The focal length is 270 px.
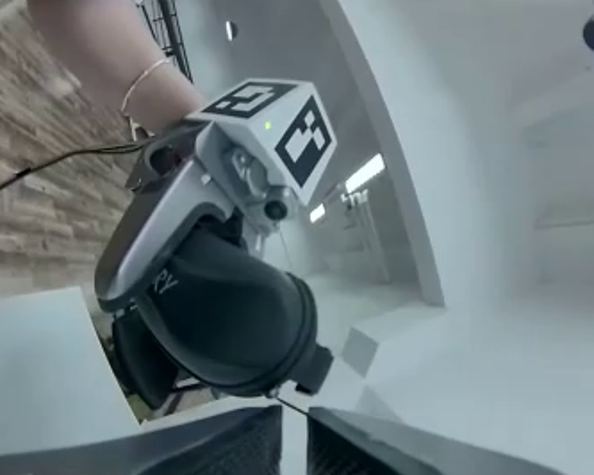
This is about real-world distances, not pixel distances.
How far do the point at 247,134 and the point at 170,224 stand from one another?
0.066m

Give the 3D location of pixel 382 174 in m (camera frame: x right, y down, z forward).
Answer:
(1.130, -0.854, 3.469)

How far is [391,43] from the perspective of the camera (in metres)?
1.651

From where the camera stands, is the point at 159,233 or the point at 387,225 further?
the point at 387,225

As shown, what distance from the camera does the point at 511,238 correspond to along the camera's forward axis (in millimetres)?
1702

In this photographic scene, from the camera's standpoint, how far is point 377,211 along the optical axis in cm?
402.6

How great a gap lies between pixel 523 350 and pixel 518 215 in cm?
115.5

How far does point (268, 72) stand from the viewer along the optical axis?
21.583ft

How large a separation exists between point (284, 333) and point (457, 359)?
1.530 m

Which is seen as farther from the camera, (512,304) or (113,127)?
(113,127)

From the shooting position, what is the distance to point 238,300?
11.6 cm

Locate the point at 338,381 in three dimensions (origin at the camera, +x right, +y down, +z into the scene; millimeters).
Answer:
(232, 800, 1358)

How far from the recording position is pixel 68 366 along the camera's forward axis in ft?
1.234

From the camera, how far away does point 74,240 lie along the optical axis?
4.186 ft

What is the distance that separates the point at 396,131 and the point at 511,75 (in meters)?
1.381

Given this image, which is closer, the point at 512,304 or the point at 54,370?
the point at 54,370

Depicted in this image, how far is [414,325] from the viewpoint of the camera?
1414 millimetres

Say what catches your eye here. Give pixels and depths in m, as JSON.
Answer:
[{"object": "case", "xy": [231, 316], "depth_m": 0.114}]
